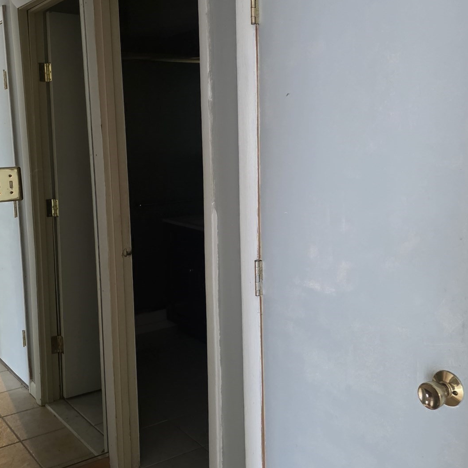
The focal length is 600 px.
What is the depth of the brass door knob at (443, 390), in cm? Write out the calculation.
Edge pixels: (417, 390), (463, 390)
Actual size: about 8.5 cm
Size in pixels = 463 - 417 = 46 px
Depth = focal length * actual size / size in pixels = 600 * 8.5 / 46 = 110.9 cm
